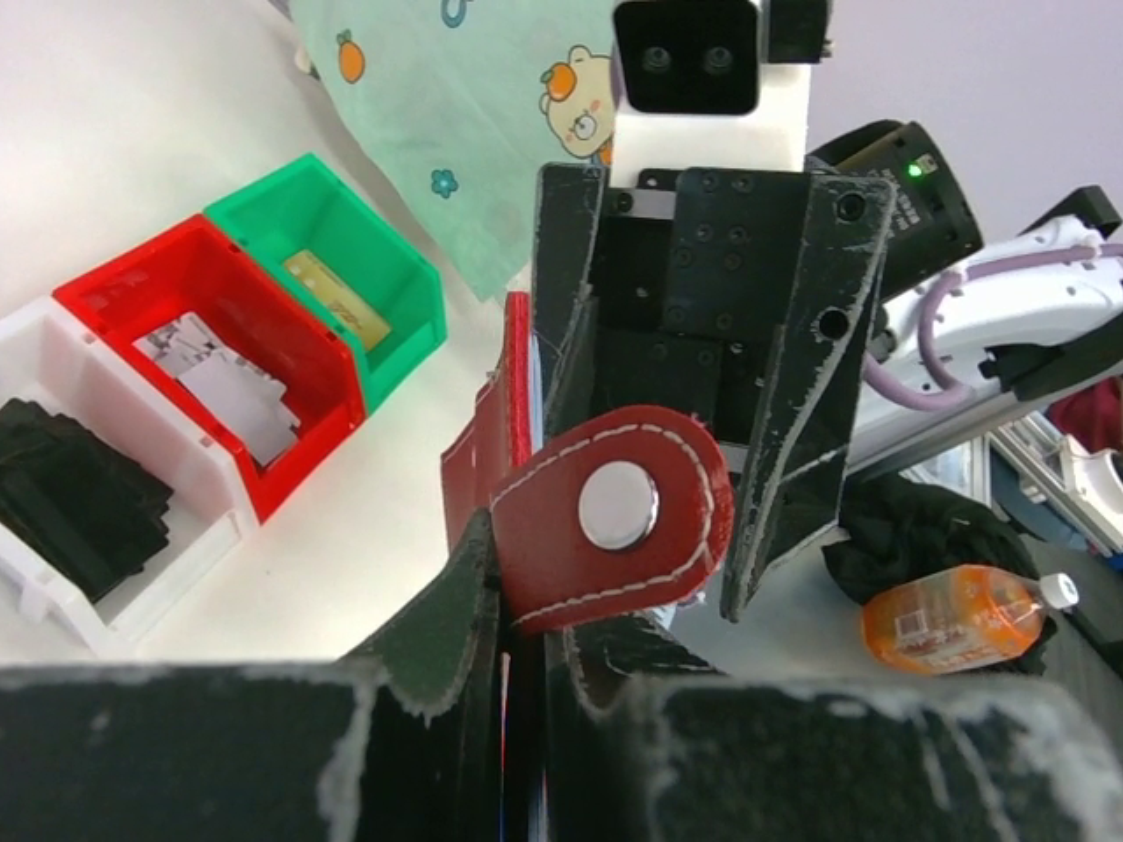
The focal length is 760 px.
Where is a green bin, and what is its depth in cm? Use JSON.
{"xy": [413, 323], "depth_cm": 64.9}
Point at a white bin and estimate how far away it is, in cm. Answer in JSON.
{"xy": [148, 588], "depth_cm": 42.7}
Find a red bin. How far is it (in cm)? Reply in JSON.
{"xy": [313, 423], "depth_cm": 57.0}
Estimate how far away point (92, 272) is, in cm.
45.7
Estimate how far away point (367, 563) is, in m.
0.555
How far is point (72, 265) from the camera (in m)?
0.533
